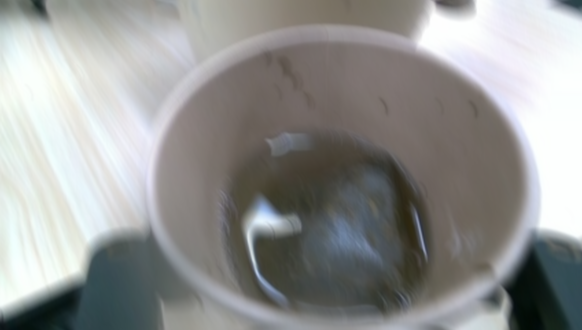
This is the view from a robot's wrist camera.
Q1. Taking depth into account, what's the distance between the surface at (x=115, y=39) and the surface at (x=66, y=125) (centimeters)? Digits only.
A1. 11

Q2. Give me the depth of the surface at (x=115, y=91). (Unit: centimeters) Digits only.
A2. 24

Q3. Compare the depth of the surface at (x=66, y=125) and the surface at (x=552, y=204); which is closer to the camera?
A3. surface at (x=552, y=204)

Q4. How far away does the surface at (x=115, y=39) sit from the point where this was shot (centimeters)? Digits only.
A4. 28

